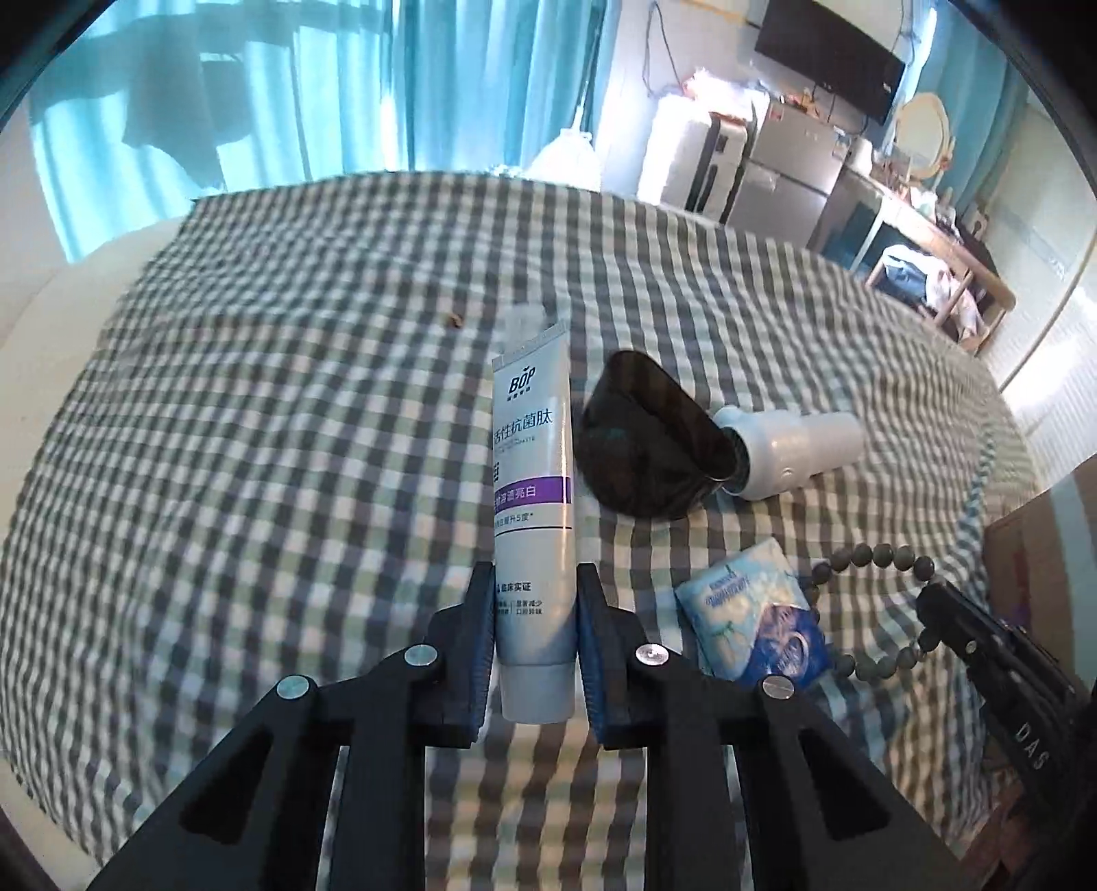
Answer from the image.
For a 0.4 inches opening, is the white tube at pixel (531, 397) narrow enough? Answer yes or no. Answer: No
Give the depth of the white tube at pixel (531, 397) relative to the camera. Spell it out. Answer: Five inches
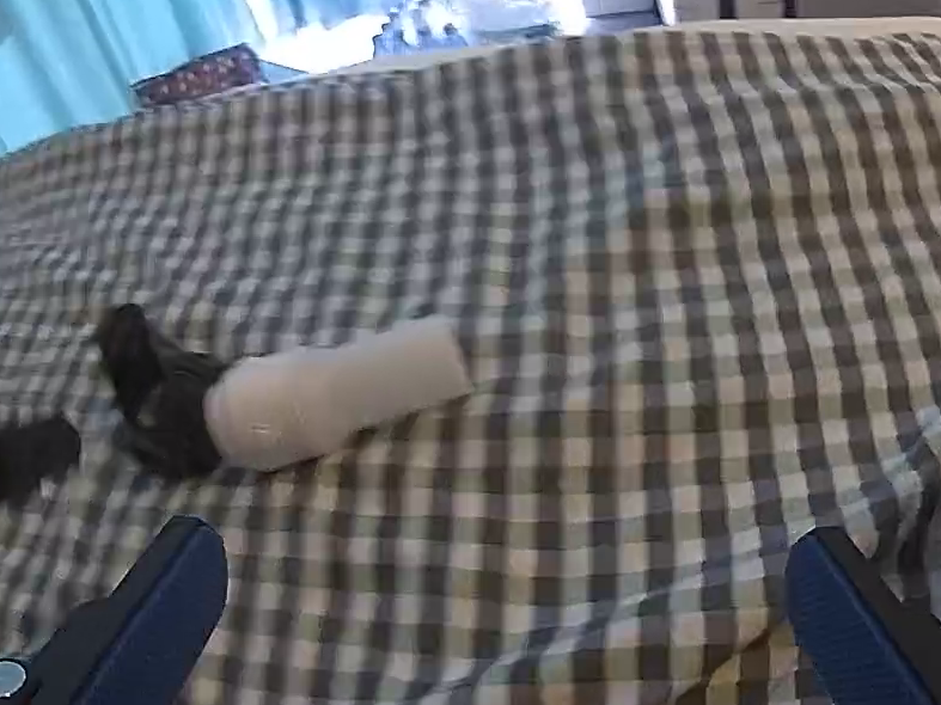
Give the depth of the white tube at pixel (293, 406) relative to the camera. Spell it out. Answer: Ten inches
